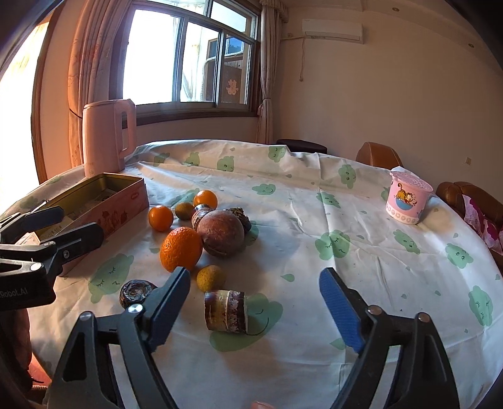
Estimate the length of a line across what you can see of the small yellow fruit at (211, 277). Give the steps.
Real size: about 2.6 cm
Edge pixels: (195, 280), (226, 275)
Size in the image = sqrt((226 - 195)^2 + (280 - 275)^2) = 31 px
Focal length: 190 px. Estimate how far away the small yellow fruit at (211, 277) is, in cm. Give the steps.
Distance = focal length * real size / size in the image = 190 * 2.6 / 31 = 15.9 cm
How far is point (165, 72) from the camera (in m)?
1.106
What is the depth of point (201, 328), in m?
0.128
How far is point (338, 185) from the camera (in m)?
0.394
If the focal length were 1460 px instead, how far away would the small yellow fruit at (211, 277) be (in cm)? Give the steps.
Distance = focal length * real size / size in the image = 1460 * 2.6 / 31 = 122.5 cm
